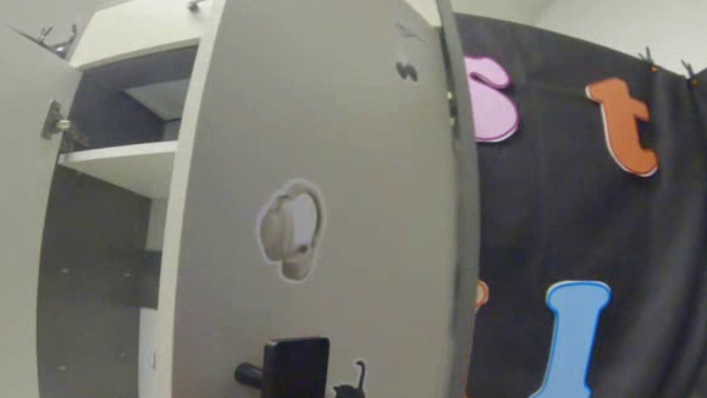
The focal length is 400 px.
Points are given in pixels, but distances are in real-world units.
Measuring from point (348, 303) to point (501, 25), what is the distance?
33.23 inches

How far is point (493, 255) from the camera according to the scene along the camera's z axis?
2.279ft

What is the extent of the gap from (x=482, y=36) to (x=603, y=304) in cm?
67.7

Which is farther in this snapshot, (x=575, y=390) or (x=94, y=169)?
(x=575, y=390)

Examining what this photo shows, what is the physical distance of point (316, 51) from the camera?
225mm

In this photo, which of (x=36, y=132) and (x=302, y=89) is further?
(x=36, y=132)

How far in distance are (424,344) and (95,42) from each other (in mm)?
612

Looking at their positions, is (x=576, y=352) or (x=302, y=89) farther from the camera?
(x=576, y=352)

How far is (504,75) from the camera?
29.34 inches

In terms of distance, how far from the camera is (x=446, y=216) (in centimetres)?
32.2

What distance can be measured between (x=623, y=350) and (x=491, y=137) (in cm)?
58.2

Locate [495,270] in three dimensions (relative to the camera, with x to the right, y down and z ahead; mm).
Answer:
(270, 141, 690)

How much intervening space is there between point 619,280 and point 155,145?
0.867m

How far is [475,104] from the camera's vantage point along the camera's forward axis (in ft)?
2.419

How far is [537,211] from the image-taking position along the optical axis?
699mm

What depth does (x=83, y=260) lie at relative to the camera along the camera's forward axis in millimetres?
475

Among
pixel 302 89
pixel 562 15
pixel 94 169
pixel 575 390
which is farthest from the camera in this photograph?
pixel 562 15

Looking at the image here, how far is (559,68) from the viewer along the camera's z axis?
74.6 centimetres

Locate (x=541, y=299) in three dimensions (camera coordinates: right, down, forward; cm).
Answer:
(37.2, 20.1, 67.5)

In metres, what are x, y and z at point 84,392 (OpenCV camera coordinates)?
(-0.420, 0.333, 0.433)

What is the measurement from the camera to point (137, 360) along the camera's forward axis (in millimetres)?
579

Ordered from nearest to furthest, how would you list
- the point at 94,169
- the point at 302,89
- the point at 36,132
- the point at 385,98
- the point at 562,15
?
the point at 302,89
the point at 385,98
the point at 36,132
the point at 94,169
the point at 562,15

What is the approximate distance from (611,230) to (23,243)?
995 mm
